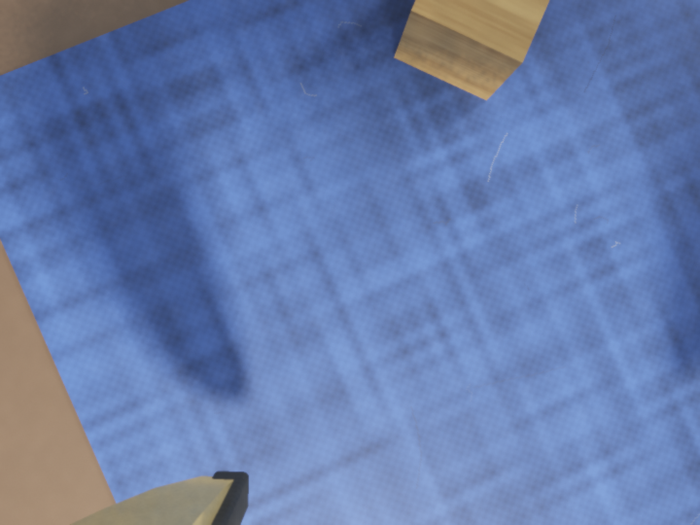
**Question:** Give me the in-plane correction for aiming the gripper at the cube at column 470, row 40. Report lengths in centimeters.
**Answer:** Left 0.6 centimetres, up 10.0 centimetres.

**Question:** so is the surface at column 559, row 63 left of the tool tip or what
**Answer:** Nope.

**Question:** how much do we translate the arm in the plane normal to the approach direction to target the surface at column 257, row 185
Report lengths in centimeters.
**Answer:** Left 5.7 centimetres, up 6.9 centimetres.

**Question:** Tell me whether the jaws would still fall short of the surface at column 478, row 169 once pushed 2 centimetres along their axis.
**Answer:** Yep.

